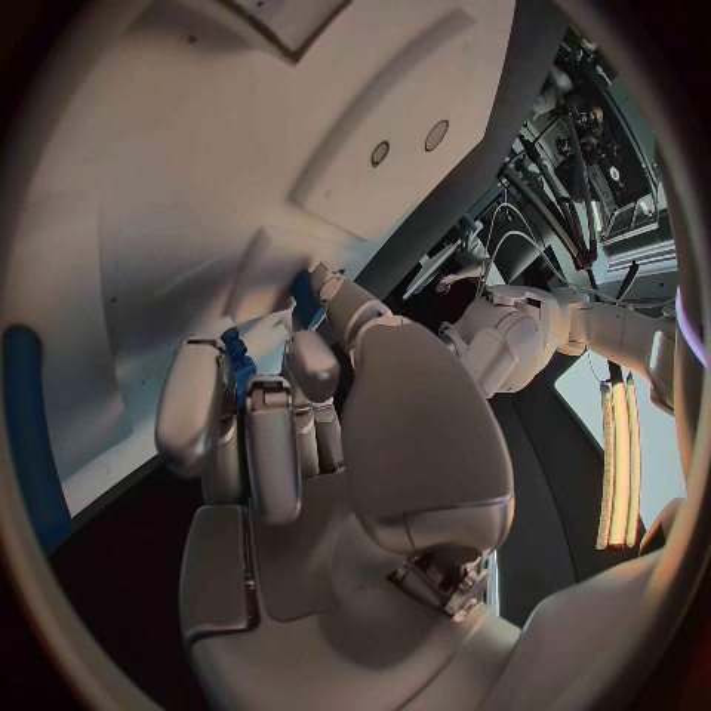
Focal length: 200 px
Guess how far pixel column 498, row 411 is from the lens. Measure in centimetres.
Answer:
213.5 cm
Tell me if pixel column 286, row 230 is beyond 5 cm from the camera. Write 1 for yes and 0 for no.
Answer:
1
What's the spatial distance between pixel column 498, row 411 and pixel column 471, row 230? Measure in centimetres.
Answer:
203.0 cm
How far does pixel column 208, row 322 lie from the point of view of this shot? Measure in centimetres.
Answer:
9.4 cm
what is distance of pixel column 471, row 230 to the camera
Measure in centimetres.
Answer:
100.4 cm
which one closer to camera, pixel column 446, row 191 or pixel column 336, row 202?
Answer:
pixel column 336, row 202
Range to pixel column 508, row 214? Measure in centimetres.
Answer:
93.3 cm
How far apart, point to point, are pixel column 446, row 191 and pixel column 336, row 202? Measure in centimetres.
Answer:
22.3 cm
